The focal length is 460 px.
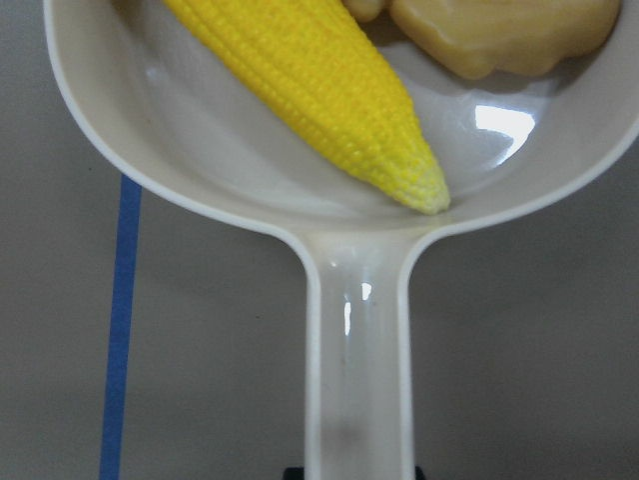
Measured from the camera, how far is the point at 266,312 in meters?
0.22

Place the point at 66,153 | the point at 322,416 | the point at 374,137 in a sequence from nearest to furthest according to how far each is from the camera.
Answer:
1. the point at 322,416
2. the point at 374,137
3. the point at 66,153

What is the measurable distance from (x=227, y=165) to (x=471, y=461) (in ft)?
0.60

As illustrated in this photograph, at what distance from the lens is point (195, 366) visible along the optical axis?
0.23 metres

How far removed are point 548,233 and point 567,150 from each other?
0.185 feet

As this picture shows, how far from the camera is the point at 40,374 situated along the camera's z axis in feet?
0.76

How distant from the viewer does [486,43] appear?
0.18 m

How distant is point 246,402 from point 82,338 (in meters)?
0.09

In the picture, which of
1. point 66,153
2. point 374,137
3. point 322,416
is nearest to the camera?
point 322,416

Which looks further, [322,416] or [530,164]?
[530,164]

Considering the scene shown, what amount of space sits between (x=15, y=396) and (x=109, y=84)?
0.16 m

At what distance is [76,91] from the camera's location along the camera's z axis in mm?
156

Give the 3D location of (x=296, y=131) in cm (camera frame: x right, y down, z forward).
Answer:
(-0.9, -4.4, 18.4)

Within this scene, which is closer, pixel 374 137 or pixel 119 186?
pixel 374 137

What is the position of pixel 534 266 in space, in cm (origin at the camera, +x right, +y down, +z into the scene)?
(10.1, 1.1, 21.9)

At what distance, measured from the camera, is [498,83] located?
7.89 inches

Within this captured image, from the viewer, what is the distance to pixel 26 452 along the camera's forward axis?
234 mm

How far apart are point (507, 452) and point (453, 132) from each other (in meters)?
0.16

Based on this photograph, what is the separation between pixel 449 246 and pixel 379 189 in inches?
1.93

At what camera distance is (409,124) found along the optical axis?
17.6 cm

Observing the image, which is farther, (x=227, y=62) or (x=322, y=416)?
(x=227, y=62)

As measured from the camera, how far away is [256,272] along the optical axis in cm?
22.3

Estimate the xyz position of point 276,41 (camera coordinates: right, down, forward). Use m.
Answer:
(-0.016, -0.074, 0.172)
